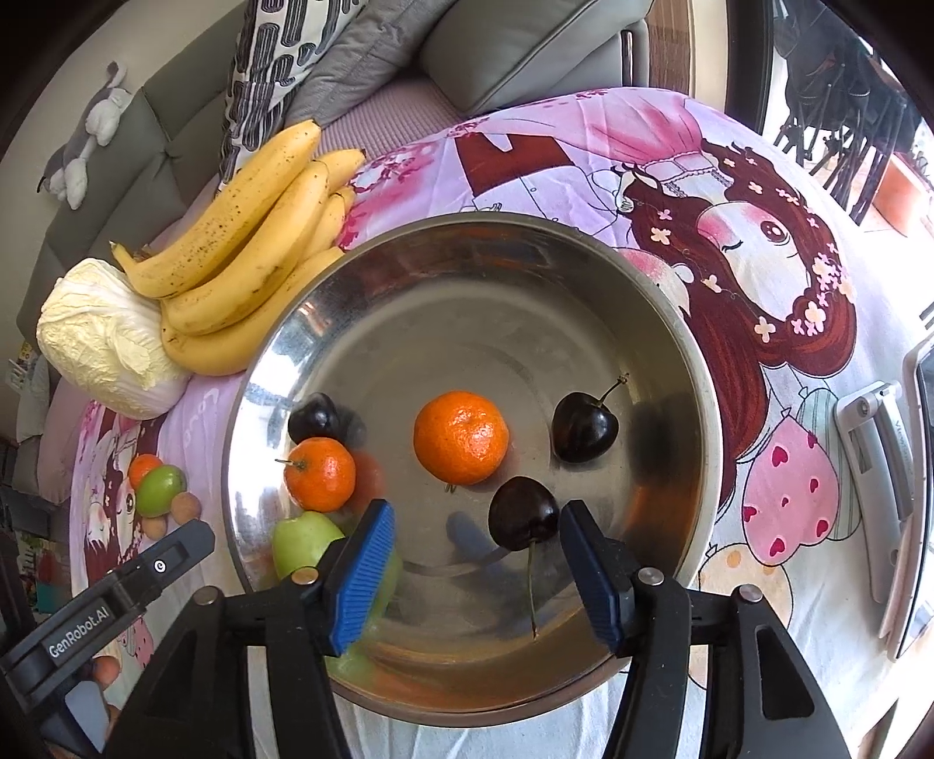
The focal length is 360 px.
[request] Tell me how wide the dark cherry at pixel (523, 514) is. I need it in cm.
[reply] Roughly 2.7 cm.
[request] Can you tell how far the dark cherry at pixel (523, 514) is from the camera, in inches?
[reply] It's roughly 4.9 in from the lens.
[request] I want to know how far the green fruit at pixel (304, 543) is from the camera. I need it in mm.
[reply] Roughly 134 mm.
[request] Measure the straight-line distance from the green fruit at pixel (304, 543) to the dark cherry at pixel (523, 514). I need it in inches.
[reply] My estimate is 3.7 in.
